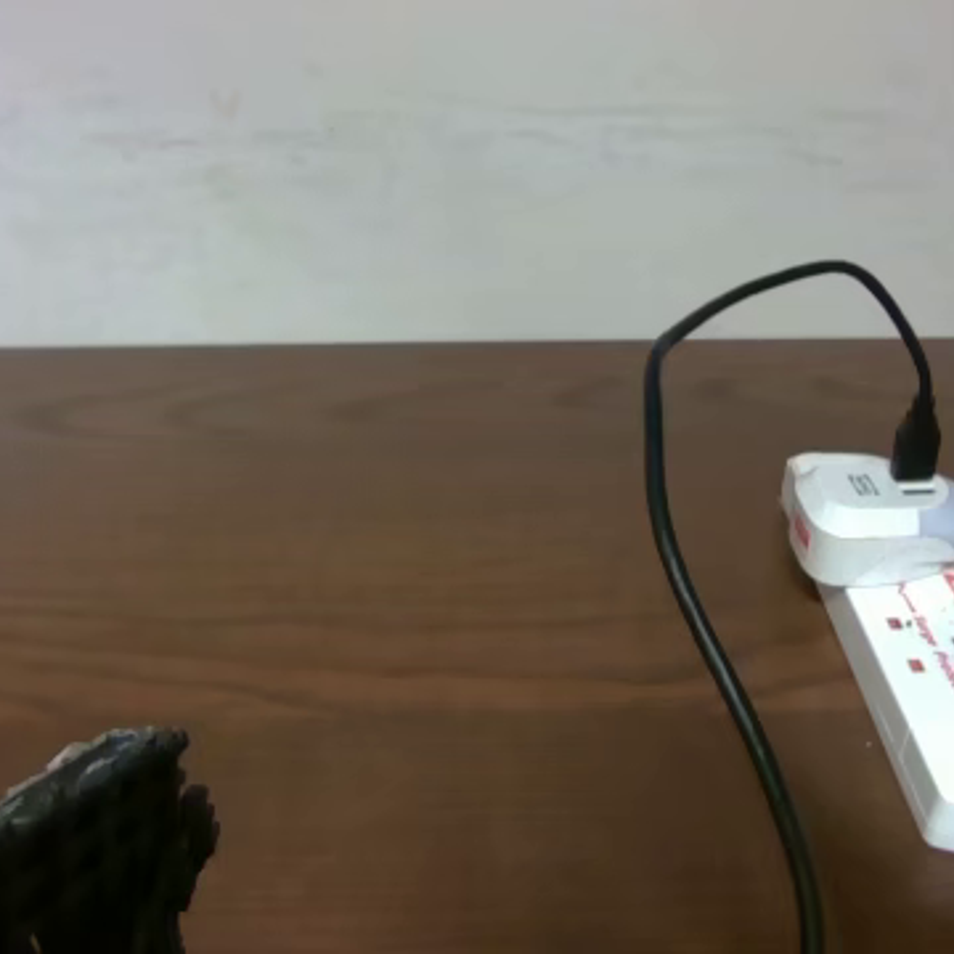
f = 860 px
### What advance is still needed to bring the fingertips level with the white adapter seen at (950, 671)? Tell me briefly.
0.176 m.

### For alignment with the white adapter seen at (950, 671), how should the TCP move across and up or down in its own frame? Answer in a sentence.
The gripper should go 0.130 m right and 0.118 m down.

